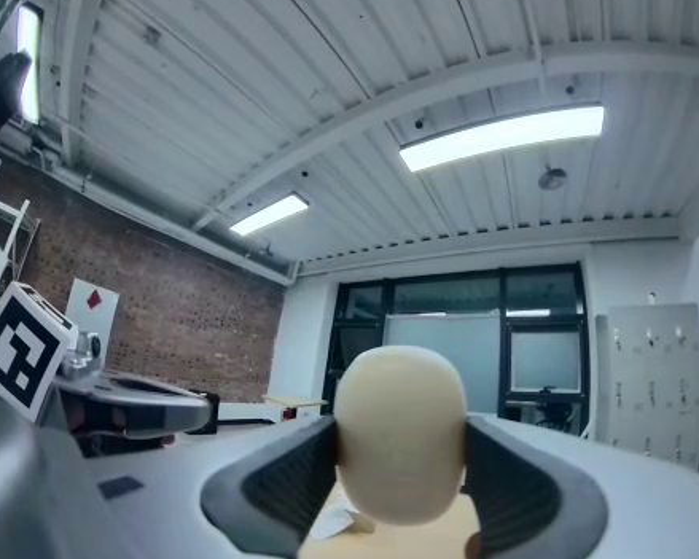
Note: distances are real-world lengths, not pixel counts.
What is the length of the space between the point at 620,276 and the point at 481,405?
2.033 meters

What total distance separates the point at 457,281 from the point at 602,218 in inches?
73.88

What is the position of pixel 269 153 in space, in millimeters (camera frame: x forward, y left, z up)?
(2029, 723, 1097)

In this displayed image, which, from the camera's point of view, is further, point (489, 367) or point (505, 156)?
point (489, 367)

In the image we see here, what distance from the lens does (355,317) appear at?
12.168 ft

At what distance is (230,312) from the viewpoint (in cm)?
366.0

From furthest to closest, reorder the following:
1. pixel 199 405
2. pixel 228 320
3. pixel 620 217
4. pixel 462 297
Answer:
pixel 228 320
pixel 462 297
pixel 620 217
pixel 199 405

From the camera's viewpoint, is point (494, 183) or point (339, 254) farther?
point (339, 254)

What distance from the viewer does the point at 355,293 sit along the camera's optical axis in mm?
3921

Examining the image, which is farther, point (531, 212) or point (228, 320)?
point (228, 320)

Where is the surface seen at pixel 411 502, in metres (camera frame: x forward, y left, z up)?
(0.074, -0.021, -0.093)

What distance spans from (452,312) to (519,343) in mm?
902

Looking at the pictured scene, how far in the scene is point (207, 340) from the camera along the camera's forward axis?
10.962ft

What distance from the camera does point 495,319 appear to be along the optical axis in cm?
240.5

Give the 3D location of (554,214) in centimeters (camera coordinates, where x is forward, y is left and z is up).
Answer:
(184.1, -201.6, 71.8)

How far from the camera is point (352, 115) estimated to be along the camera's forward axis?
1.408 meters

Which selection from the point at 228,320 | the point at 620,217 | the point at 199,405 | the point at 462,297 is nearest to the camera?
the point at 199,405

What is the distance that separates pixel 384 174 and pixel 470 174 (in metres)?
0.741

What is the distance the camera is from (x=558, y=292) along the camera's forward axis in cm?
207.5

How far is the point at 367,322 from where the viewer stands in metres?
3.538

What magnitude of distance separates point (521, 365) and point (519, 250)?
127.4 centimetres

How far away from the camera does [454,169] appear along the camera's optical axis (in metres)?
1.776

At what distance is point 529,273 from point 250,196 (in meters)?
3.361
